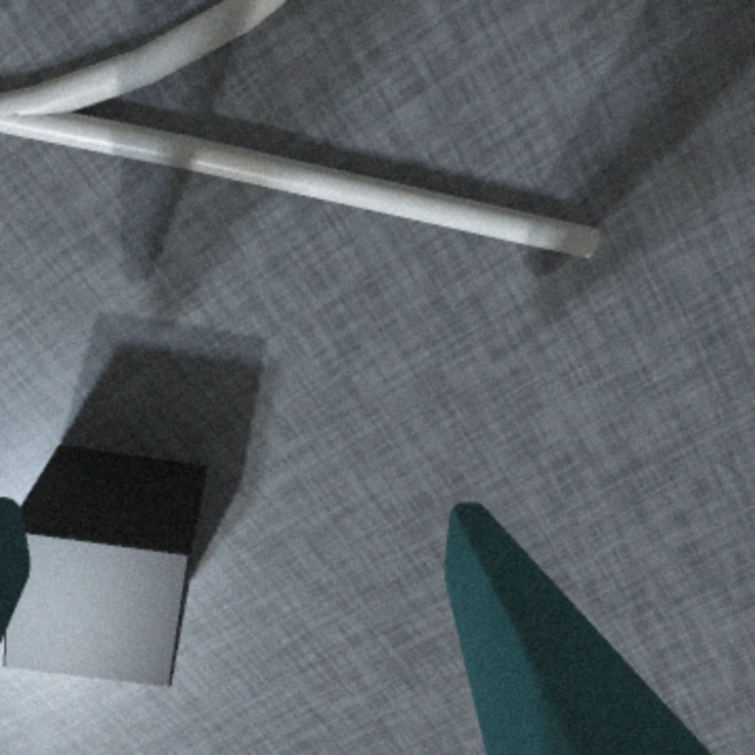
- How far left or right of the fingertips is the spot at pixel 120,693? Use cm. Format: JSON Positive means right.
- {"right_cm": -4.0}
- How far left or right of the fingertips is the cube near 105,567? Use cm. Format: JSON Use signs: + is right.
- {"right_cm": -2.8}
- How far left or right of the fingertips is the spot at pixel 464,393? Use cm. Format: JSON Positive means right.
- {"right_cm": 5.3}
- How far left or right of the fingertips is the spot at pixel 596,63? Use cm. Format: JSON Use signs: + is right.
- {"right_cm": 7.4}
